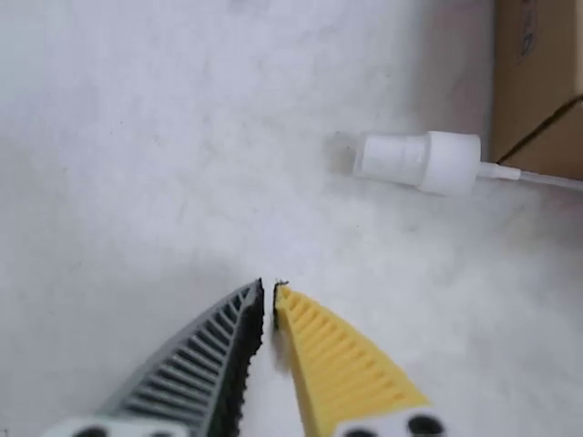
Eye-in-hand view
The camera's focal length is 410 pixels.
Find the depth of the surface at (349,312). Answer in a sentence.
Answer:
The surface at (349,312) lies at roughly 151 mm from the camera.
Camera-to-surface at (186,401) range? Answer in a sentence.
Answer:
The camera is separated from the surface at (186,401) by 81 mm.
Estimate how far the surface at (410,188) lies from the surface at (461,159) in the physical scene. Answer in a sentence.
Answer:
Measured in 3D, the distance from the surface at (461,159) to the surface at (410,188) is 22 mm.
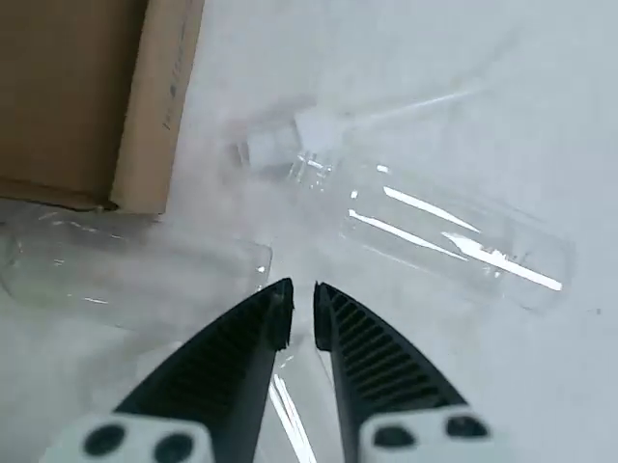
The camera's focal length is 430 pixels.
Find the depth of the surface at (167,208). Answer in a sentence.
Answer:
The surface at (167,208) lies at roughly 191 mm from the camera.
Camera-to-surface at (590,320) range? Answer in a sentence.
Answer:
The camera is separated from the surface at (590,320) by 215 mm.
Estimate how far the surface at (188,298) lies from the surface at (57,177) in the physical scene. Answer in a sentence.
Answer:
Measured in 3D, the distance from the surface at (57,177) to the surface at (188,298) is 74 mm.
